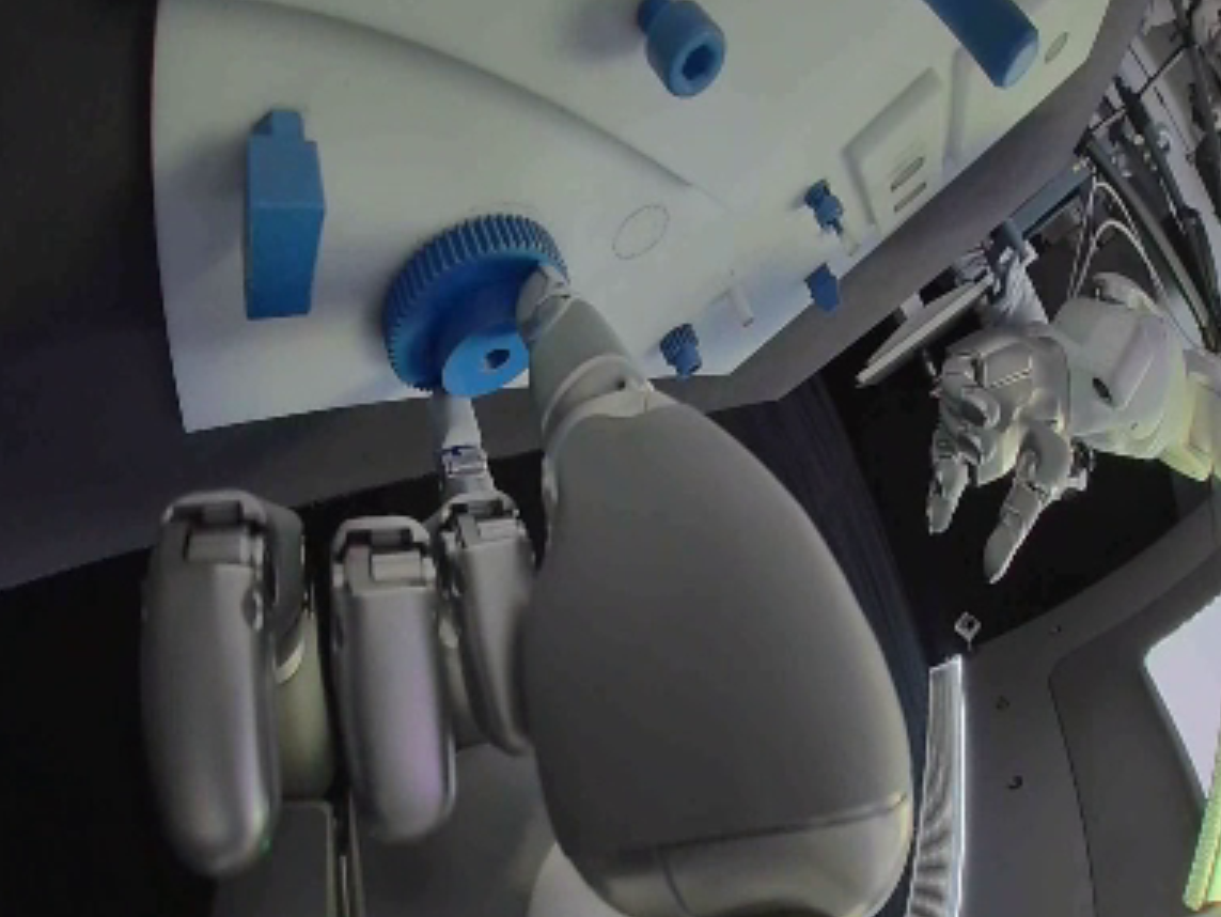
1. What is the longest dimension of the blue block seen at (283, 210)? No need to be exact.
Approximately 3 cm.
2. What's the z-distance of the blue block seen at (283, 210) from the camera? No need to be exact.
That's 5 cm.
